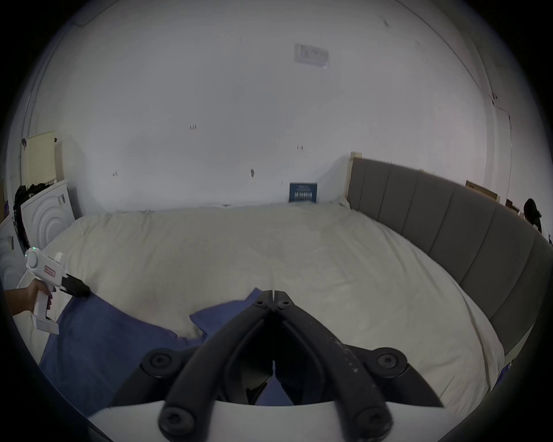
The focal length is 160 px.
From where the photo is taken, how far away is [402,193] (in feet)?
1.64

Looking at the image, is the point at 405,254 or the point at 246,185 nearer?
the point at 405,254

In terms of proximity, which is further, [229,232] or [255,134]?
[255,134]

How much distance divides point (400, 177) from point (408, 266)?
1.140ft

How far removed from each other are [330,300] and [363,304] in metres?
0.08

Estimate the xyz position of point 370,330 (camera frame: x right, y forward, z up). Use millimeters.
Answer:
(185, 241, -216)

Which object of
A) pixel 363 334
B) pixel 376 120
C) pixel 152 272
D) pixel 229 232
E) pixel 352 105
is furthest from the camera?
pixel 376 120

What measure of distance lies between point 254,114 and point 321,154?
0.46 m

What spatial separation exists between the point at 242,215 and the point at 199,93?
2.415ft

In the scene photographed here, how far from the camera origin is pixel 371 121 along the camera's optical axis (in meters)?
0.84

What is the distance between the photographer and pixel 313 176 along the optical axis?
95.5cm

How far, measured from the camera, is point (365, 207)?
0.74 metres

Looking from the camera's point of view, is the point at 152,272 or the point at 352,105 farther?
the point at 352,105

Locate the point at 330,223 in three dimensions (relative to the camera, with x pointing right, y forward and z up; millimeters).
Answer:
(228, 669, -9)

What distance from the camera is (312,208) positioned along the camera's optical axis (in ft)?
2.79

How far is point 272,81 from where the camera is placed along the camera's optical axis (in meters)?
0.69

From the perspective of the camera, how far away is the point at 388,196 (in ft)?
1.90

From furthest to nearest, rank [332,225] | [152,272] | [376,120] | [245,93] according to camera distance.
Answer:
[376,120] > [245,93] > [332,225] > [152,272]

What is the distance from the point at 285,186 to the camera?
37.53 inches

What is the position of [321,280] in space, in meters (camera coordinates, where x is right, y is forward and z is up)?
(0.112, 0.377, -0.146)

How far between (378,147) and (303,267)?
103.6 cm

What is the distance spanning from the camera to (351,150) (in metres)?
0.91

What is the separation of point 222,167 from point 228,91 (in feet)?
1.44
